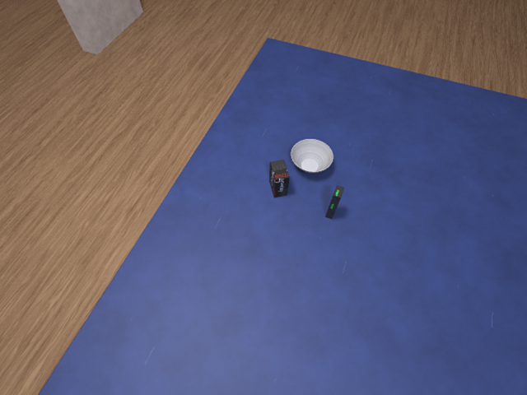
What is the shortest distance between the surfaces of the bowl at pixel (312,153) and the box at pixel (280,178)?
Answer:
around 1.0 inches
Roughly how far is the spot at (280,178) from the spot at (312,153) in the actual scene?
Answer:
around 5.1 inches
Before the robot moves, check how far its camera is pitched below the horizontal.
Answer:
around 59°
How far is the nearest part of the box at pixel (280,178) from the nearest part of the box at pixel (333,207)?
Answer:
around 3.2 inches
